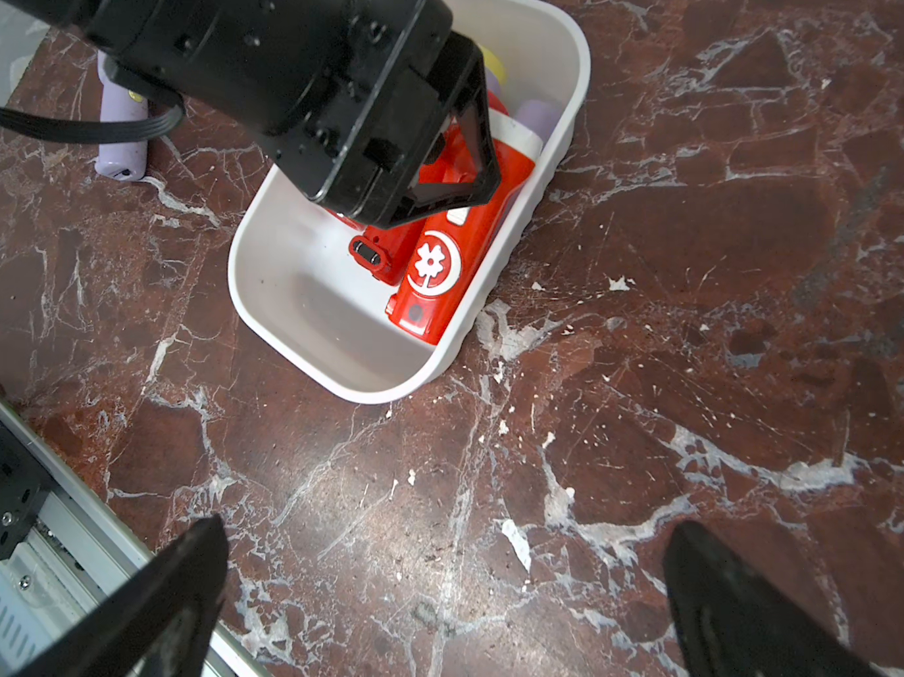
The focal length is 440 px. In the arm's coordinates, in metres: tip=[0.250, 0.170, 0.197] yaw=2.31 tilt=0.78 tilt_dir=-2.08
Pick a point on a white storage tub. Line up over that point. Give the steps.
White storage tub: at (309, 300)
Where the gripper would land: (538, 461)
Gap right in the image ≈ -0.165 m
Gap up in the image ≈ 0.103 m
Image right, in the arm's axes = (cos(yaw), sin(yaw)) = (cos(2.31), sin(2.31)) = (-0.674, 0.739)
Image up, in the arm's axes = (-sin(yaw), cos(yaw)) = (-0.739, -0.674)
Move = gap right × image right + gap up × image up = -0.165 × (-0.674, 0.739) + 0.103 × (-0.739, -0.674) = (0.035, -0.191) m
Goal = tip + move = (0.250, 0.170) + (0.035, -0.191) = (0.285, -0.021) m
Distance to move = √(0.035² + (-0.191)²) = 0.194 m
Lined up before the move (within 0.02 m)? 0.194 ≥ 0.02, so no
